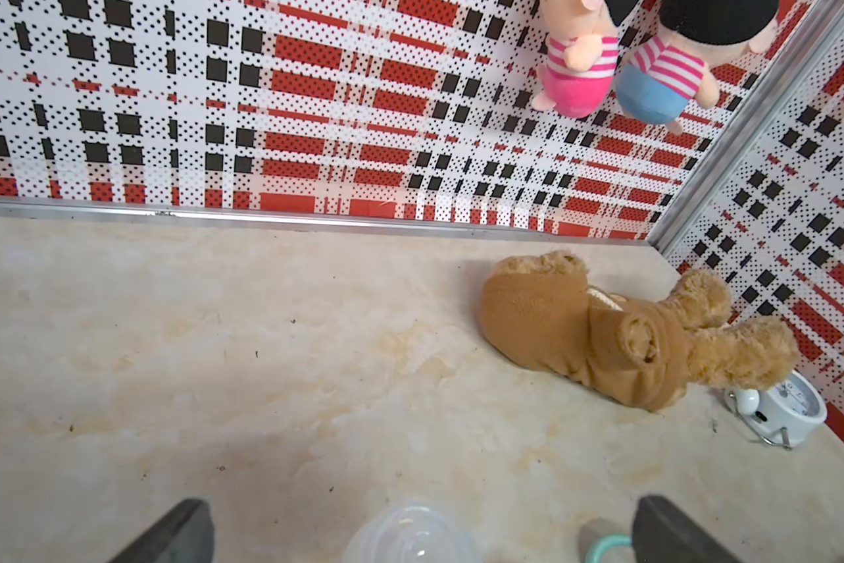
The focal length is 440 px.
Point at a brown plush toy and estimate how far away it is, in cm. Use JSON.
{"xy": [634, 349], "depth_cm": 37.4}
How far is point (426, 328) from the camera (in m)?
0.468
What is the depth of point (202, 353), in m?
0.367
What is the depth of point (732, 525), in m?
0.405
